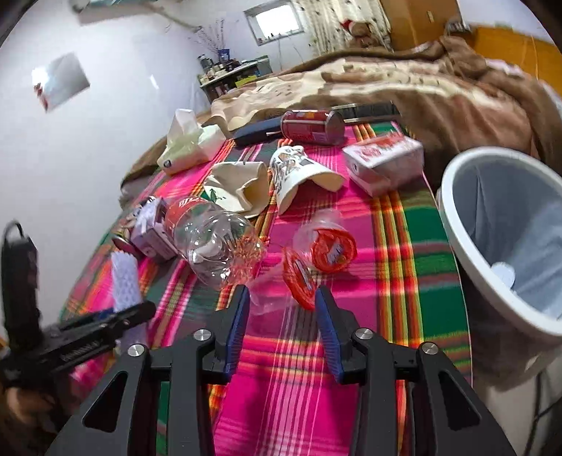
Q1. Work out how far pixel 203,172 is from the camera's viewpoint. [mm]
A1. approx. 394mm

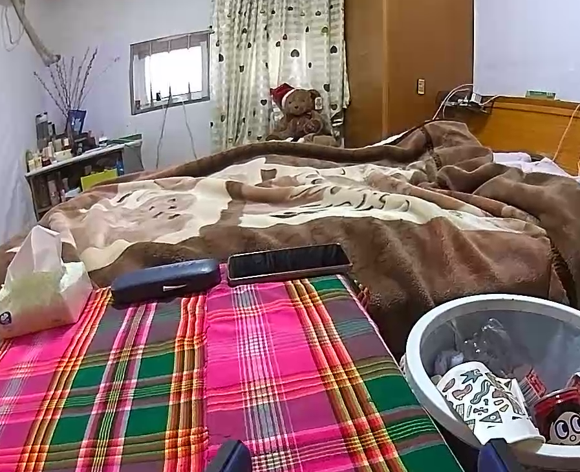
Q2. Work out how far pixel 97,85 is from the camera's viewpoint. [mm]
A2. approx. 2495mm

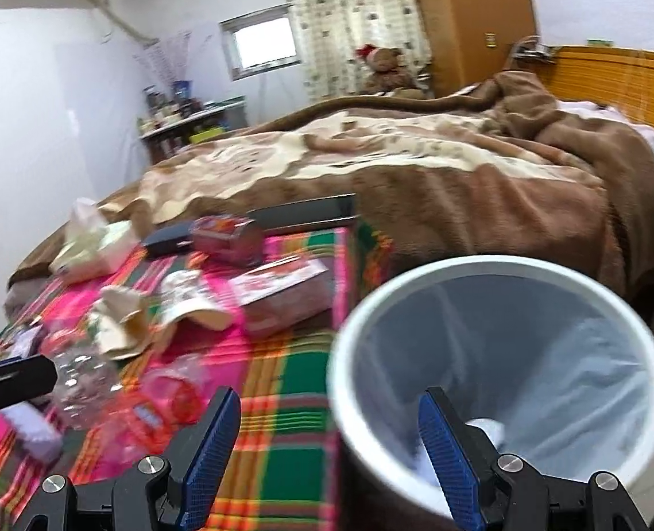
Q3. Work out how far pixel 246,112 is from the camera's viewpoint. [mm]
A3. approx. 2592mm

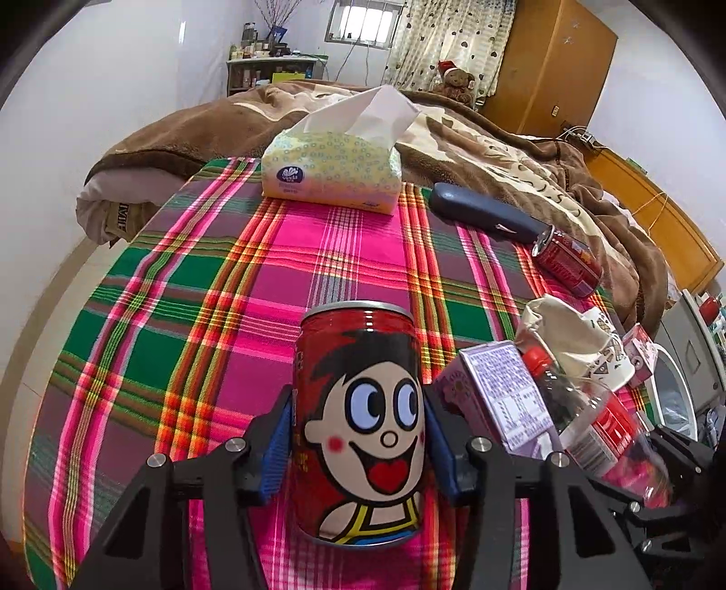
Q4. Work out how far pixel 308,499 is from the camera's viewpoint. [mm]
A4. approx. 79mm

